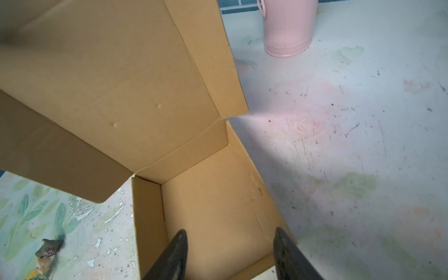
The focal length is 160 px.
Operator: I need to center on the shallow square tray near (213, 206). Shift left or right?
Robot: Looks like left.
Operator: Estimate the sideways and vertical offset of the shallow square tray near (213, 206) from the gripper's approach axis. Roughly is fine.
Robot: The gripper should go 1 inch to the left and 3 inches down.
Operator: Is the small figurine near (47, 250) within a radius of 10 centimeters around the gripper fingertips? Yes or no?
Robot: No.
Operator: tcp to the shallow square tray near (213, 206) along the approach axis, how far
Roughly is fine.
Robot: 4 inches ahead.
